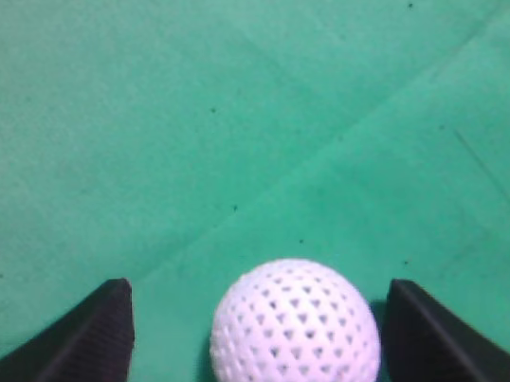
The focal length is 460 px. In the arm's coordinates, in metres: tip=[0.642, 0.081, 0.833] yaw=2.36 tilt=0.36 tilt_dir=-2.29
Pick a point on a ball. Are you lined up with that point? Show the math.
Ball: pixel (295, 343)
Spot straight below the gripper: (261, 315)
Offset right in the picture ≈ 0.007 m
Offset up in the picture ≈ 0.001 m
Picture right, in the arm's axes = (cos(yaw), sin(yaw)) = (cos(2.36), sin(2.36)) = (-0.710, 0.704)
Picture up, in the arm's axes = (-sin(yaw), cos(yaw)) = (-0.704, -0.710)
Move = offset right × picture right + offset up × picture up = 0.007 × (-0.710, 0.704) + 0.001 × (-0.704, -0.710) = (-0.006, 0.004) m
Target = tip + move = (0.642, 0.081) + (-0.006, 0.004) = (0.636, 0.085) m
Length of the move = √((-0.006)² + 0.004²) = 0.007 m
Lined up (within 0.02 m)? 0.007 < 0.02, so yes
